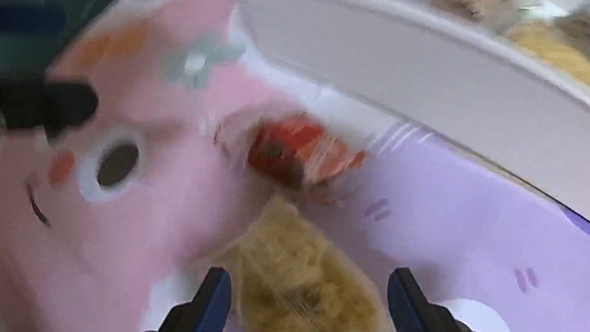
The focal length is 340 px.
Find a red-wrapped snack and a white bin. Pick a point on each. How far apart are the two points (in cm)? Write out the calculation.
Red-wrapped snack: pixel (290, 147), depth: about 16.4 cm
White bin: pixel (431, 67), depth: about 14.5 cm
Gap in the image plane: about 7.7 cm
Depth gap = 16.4 - 14.5 = 1.9 cm
Distance = sqrt(gap in the image plane^2 + depth gap^2) = sqrt(7.7^2 + 1.9^2) = 7.9 cm
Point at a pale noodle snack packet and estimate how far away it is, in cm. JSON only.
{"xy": [312, 315], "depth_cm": 13.4}
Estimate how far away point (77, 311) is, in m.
0.174
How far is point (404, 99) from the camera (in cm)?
18.1
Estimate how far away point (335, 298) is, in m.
0.138
